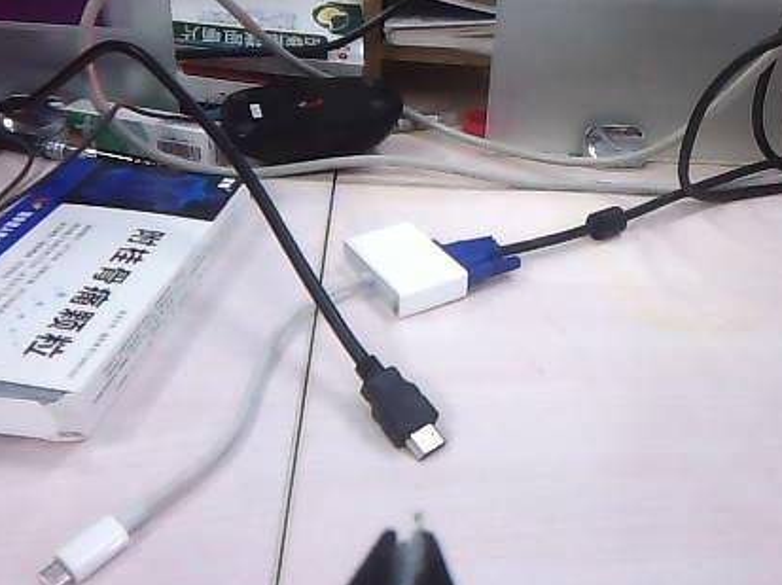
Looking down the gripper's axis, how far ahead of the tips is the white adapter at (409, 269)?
~28.8 cm
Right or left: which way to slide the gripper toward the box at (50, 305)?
left
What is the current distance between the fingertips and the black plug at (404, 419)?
~24.1 cm
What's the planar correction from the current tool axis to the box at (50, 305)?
left 17.5 cm, down 12.7 cm
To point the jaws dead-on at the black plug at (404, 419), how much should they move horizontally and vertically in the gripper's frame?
left 2.6 cm, down 15.1 cm
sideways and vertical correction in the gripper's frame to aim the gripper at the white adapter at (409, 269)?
left 3.3 cm, down 14.8 cm
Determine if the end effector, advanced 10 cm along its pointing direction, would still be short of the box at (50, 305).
yes
